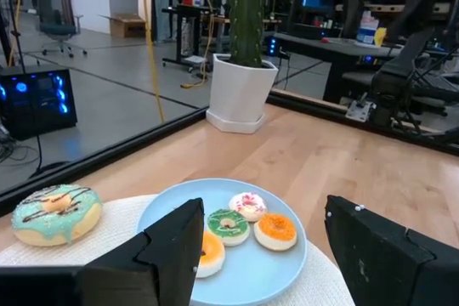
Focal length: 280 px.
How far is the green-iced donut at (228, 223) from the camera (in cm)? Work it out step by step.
Physical size ≈ 5.0 cm
Edges: (214, 211), (243, 241)
Size in the image = √((243 − 214)² + (241 − 211)²) = 42 px
Distance from the camera = focal length × physical size / size in the image = 280 × 5.0 / 42 = 33.3 cm
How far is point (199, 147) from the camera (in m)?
0.51
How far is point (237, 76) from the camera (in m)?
0.52
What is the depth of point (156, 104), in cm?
297.2
